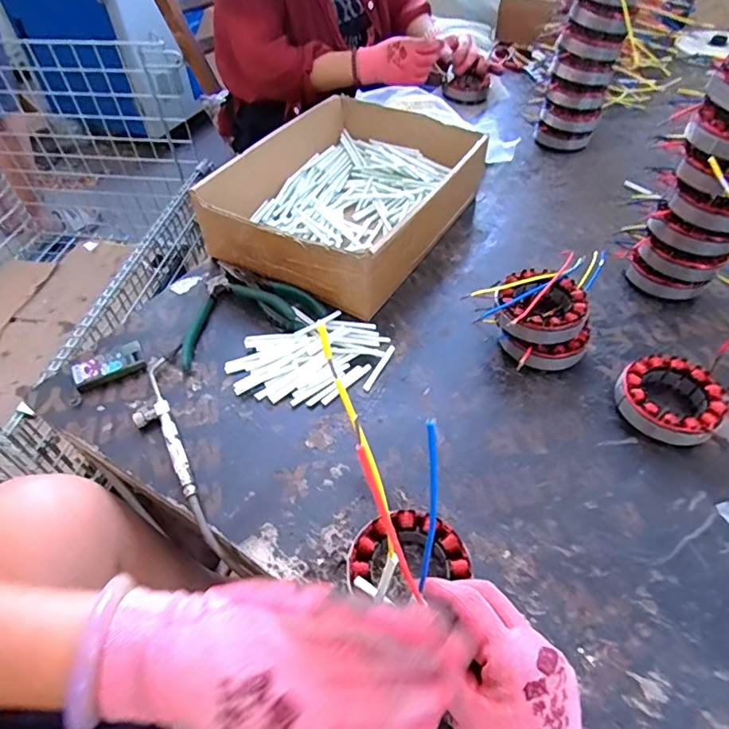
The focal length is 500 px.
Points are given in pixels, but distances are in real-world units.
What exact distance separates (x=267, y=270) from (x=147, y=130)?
86.1cm

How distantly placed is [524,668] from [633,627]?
0.446ft

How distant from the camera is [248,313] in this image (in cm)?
55.3

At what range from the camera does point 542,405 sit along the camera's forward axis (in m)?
0.47

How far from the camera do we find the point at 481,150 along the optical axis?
642mm

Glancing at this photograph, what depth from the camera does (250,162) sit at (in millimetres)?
623

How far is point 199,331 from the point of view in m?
0.54

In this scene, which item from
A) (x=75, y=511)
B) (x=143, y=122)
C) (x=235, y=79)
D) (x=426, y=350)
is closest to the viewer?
(x=75, y=511)

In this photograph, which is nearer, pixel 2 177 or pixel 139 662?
pixel 139 662

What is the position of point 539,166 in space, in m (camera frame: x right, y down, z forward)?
(0.271, -0.305, 0.764)

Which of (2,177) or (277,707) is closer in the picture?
(277,707)

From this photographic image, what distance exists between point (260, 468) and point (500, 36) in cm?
108.9

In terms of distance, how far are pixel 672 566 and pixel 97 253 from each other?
1494 millimetres

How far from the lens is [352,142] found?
744mm

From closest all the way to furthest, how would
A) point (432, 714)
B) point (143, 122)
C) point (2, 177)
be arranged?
point (432, 714)
point (143, 122)
point (2, 177)

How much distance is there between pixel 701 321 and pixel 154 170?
1.27 metres

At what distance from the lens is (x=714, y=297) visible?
57.1 cm

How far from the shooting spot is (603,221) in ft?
2.23

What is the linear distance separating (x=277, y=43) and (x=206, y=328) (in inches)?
25.44

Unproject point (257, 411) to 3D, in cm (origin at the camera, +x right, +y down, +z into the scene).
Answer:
(-10.3, 4.5, 47.6)

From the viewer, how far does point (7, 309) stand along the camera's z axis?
130.4 centimetres

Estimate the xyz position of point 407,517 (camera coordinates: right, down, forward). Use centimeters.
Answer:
(3.2, 11.5, 37.3)

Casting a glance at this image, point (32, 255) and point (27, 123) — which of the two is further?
point (32, 255)
